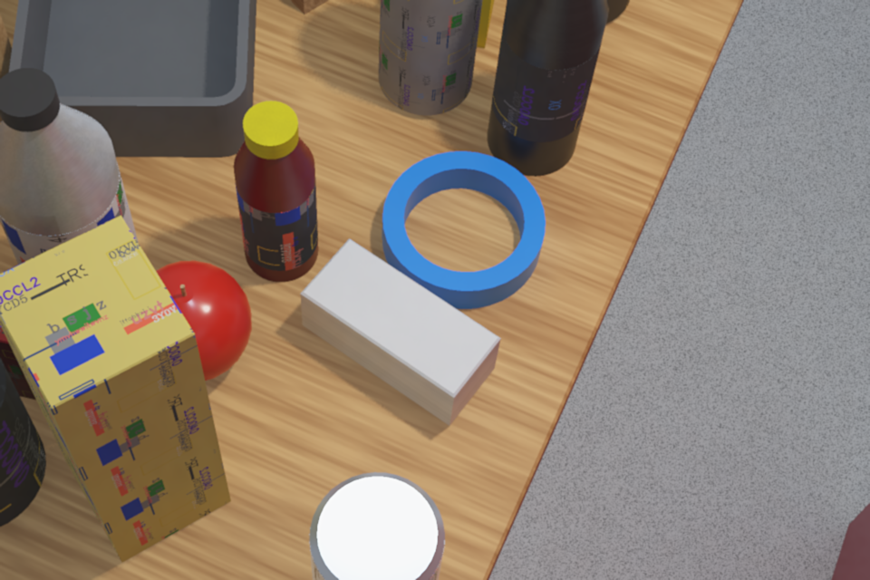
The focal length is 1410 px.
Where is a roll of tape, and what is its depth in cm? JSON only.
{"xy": [476, 178], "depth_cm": 91.4}
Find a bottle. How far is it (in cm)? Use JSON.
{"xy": [276, 194], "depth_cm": 79.9}
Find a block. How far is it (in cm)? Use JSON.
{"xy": [399, 331], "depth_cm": 82.5}
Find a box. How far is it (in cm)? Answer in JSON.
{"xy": [117, 383], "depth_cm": 62.2}
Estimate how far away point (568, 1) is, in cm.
79.3
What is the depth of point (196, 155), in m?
0.925
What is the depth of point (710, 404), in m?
1.769
